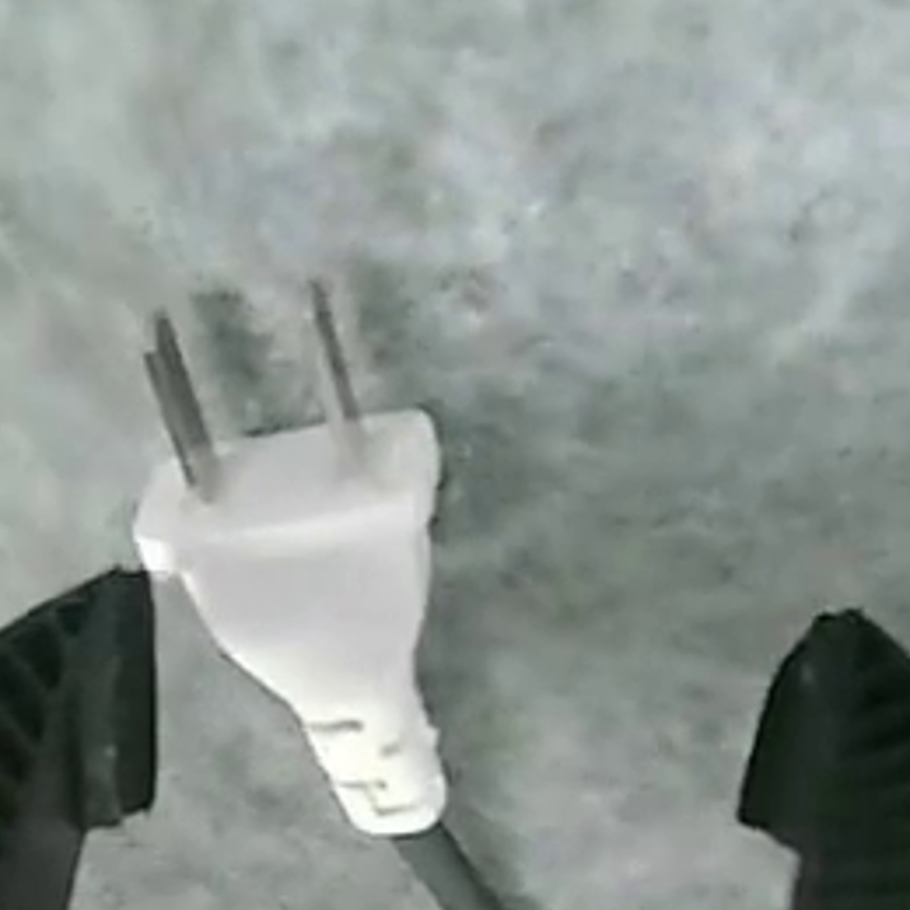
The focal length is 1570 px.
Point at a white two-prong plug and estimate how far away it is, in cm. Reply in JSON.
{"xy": [295, 533], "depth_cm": 12.9}
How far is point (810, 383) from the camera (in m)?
0.13
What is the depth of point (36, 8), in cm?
12.0
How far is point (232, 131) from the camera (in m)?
0.12
